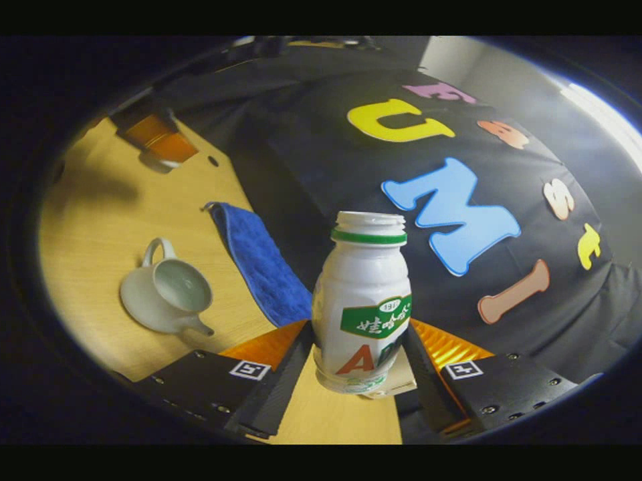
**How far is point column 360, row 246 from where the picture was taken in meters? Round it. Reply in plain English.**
Relative to the camera, point column 360, row 246 sits at a depth of 0.10 m.

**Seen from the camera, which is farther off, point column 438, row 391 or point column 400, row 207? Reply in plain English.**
Comparing point column 400, row 207 and point column 438, row 391, the more distant object is point column 400, row 207.

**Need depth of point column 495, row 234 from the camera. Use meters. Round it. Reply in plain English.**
Measured from the camera, point column 495, row 234 is 0.43 m away.

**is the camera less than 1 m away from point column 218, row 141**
yes

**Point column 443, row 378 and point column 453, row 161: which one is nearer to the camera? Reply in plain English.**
From the camera's viewpoint, the closer of point column 443, row 378 and point column 453, row 161 is point column 443, row 378.

